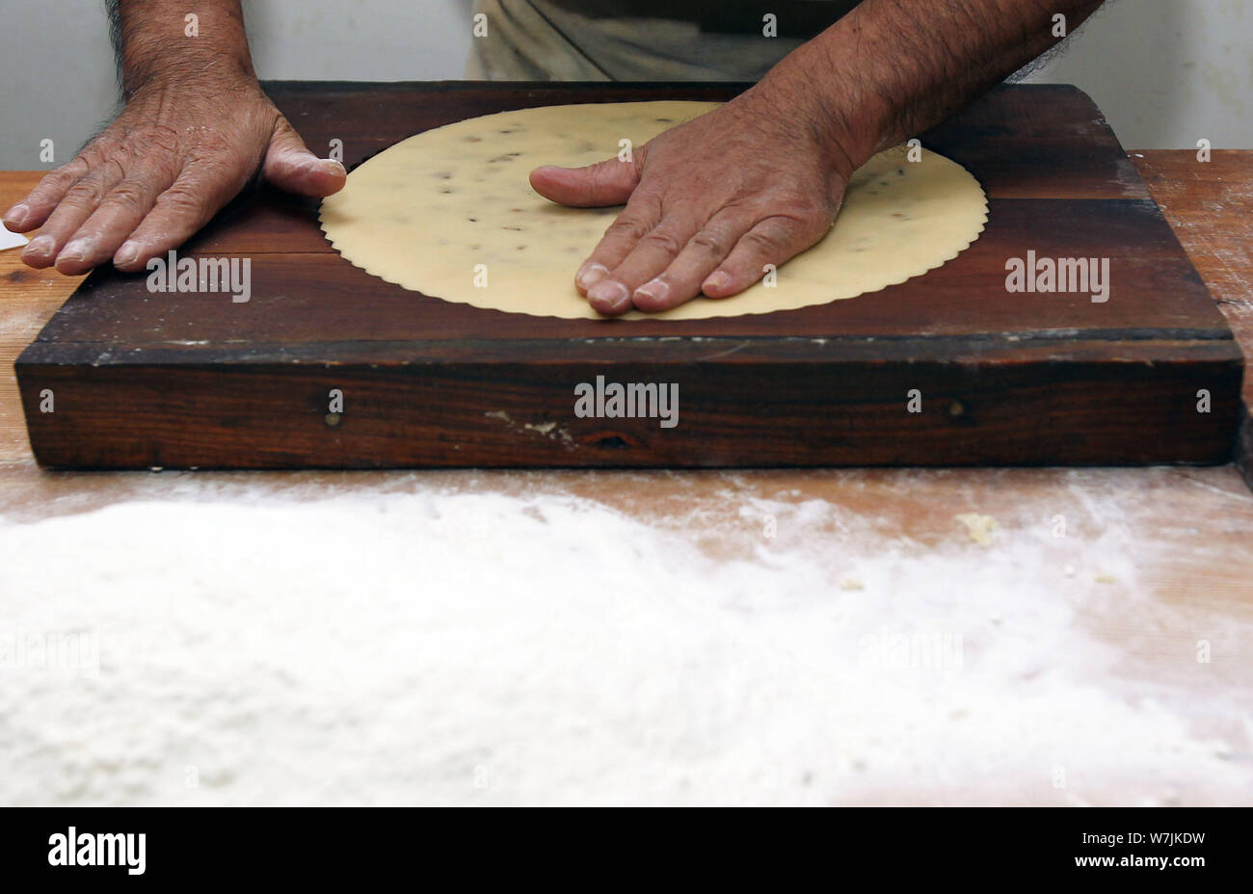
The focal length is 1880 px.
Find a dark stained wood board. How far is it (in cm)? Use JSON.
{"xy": [718, 363], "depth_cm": 90.2}
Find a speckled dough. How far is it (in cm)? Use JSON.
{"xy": [537, 242], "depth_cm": 104.3}
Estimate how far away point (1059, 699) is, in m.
0.786
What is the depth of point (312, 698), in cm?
79.4
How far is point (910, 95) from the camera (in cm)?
107.4
